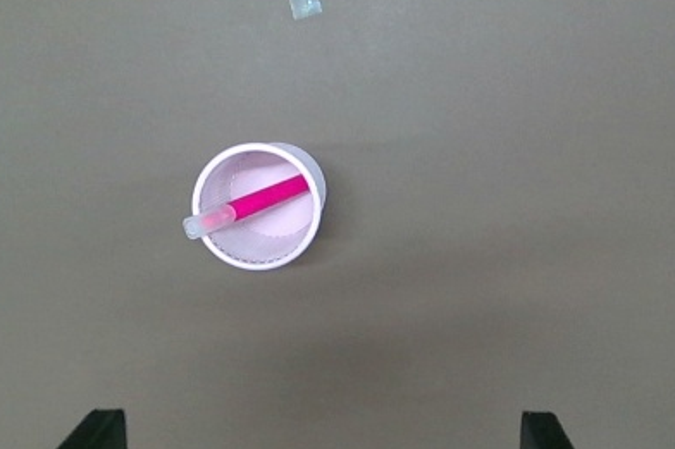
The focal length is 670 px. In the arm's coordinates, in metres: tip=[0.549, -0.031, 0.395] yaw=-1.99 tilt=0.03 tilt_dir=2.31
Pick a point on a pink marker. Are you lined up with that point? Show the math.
Pink marker: pixel (219, 217)
Going straight down, the gripper lands at: (362, 194)
Offset right in the image ≈ -0.103 m
Offset up in the image ≈ -0.005 m
Image right, in the arm's axes = (cos(yaw), sin(yaw)) = (cos(-1.99), sin(-1.99)) = (-0.407, -0.913)
Image up, in the arm's axes = (-sin(yaw), cos(yaw)) = (0.913, -0.407)
Move = offset right × image right + offset up × image up = -0.103 × (-0.407, -0.913) + (-0.005) × (0.913, -0.407) = (0.037, 0.096) m
New position = tip + move = (0.549, -0.031) + (0.037, 0.096) = (0.586, 0.065) m
Length of the move = √(0.037² + 0.096²) = 0.103 m
Lined up (within 0.02 m)? 0.103 ≥ 0.02, so no
